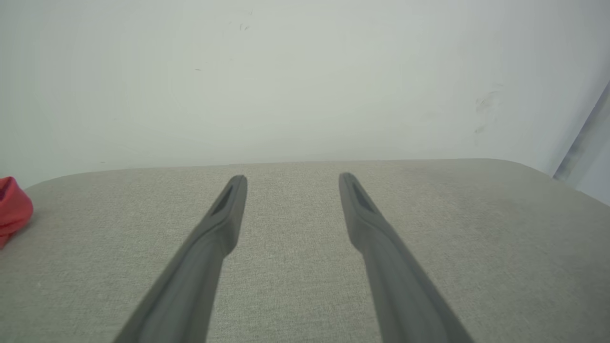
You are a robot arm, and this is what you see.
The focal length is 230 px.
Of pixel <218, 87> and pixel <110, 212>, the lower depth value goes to pixel <110, 212>.
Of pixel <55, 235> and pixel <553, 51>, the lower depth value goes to pixel <55, 235>.
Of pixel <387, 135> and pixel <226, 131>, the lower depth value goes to pixel <226, 131>.
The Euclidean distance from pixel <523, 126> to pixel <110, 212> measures 1178mm.
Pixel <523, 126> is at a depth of 801mm.
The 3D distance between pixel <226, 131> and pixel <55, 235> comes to 392mm.
